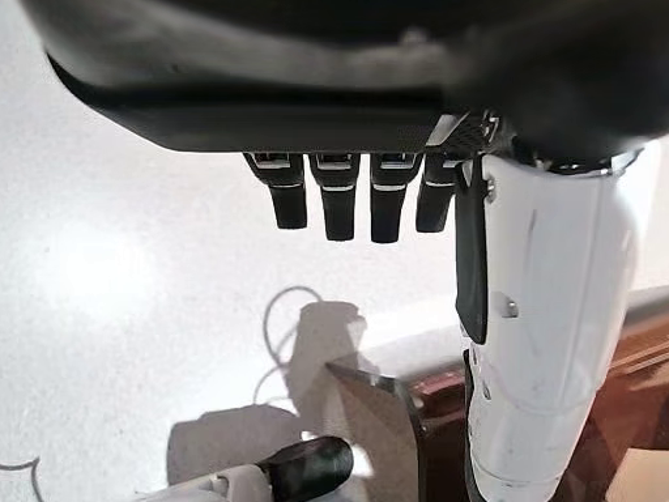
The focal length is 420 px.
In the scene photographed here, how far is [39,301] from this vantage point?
1.948ft

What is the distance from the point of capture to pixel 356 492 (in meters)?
0.530

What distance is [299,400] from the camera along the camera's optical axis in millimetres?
567

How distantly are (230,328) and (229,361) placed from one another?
0.045 meters

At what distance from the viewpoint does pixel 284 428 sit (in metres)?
0.553

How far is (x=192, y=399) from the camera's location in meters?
0.559

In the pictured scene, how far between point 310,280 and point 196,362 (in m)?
0.190

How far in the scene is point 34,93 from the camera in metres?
0.717

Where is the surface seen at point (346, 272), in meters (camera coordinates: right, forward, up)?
(0.020, 0.646, -0.034)

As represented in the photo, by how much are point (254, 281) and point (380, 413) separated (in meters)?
0.259

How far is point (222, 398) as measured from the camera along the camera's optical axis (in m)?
0.562

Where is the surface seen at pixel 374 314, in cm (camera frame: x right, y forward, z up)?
(6.0, 62.3, -9.5)

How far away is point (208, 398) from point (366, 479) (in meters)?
0.230

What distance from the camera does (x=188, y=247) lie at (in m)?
0.642

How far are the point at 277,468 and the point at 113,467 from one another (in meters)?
0.198

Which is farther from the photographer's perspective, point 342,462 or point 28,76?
point 28,76

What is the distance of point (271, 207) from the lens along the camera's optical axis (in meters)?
0.680

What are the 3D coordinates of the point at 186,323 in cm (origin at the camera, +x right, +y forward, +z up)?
(-20.1, 59.7, -10.0)

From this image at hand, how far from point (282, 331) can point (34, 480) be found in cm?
33.0
